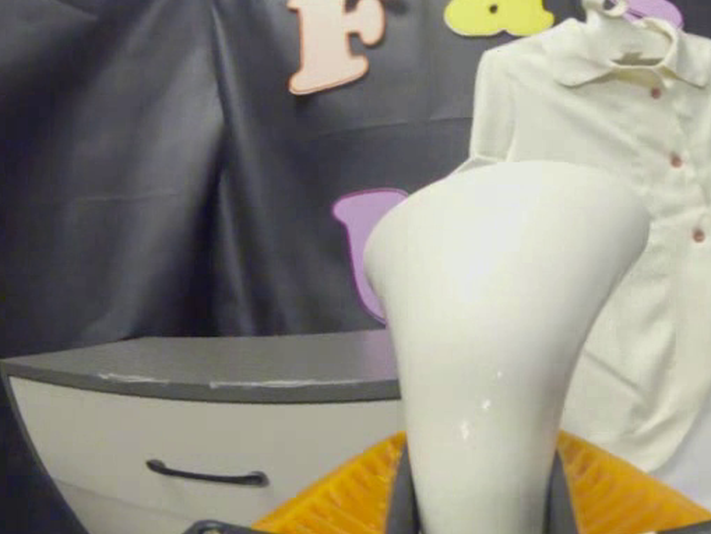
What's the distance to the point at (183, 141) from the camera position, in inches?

~29 inches

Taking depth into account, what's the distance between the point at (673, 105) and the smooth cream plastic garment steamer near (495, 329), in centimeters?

~46 centimeters

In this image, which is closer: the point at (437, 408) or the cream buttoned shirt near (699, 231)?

The point at (437, 408)

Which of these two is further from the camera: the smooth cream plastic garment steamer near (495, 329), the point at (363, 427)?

The point at (363, 427)

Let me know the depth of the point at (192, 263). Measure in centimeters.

~76 centimeters

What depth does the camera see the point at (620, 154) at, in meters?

~0.39 meters

